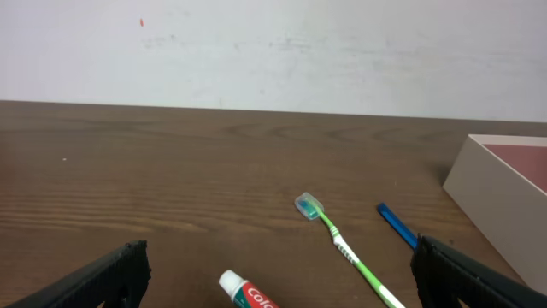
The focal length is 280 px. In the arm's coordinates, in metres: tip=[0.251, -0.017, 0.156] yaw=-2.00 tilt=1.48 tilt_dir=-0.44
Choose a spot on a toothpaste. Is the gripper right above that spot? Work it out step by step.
Toothpaste: pixel (234, 287)
Going straight down, the gripper lands: below the picture
Gap right in the picture: about -0.021 m
Gap up in the picture: about 0.082 m
Picture right, in the arm's axes = (cos(yaw), sin(yaw)) = (cos(-2.00), sin(-2.00)) = (-0.416, -0.909)
Picture up, in the arm's axes = (-sin(yaw), cos(yaw)) = (0.909, -0.416)
Move = gap right * picture right + gap up * picture up = -0.021 * (-0.416, -0.909) + 0.082 * (0.909, -0.416) = (0.083, -0.015) m
Target = tip + move = (0.251, -0.017) + (0.083, -0.015) = (0.334, -0.032) m
Distance to move = sqrt(0.083^2 + (-0.015)^2) = 0.084 m
Lined up (within 0.02 m)? 0.084 >= 0.02, so no
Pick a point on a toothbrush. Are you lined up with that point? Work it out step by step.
Toothbrush: pixel (310, 208)
Going straight down, the gripper lands: below the picture
Gap right in the picture: about 0.059 m
Gap up in the picture: about 0.198 m
Picture right, in the arm's axes = (cos(yaw), sin(yaw)) = (cos(-2.00), sin(-2.00)) = (-0.416, -0.909)
Picture up, in the arm's axes = (-sin(yaw), cos(yaw)) = (0.909, -0.416)
Move = gap right * picture right + gap up * picture up = 0.059 * (-0.416, -0.909) + 0.198 * (0.909, -0.416) = (0.155, -0.136) m
Target = tip + move = (0.251, -0.017) + (0.155, -0.136) = (0.406, -0.153) m
Distance to move = sqrt(0.155^2 + (-0.136)^2) = 0.206 m
Lined up (within 0.02 m)? 0.206 >= 0.02, so no
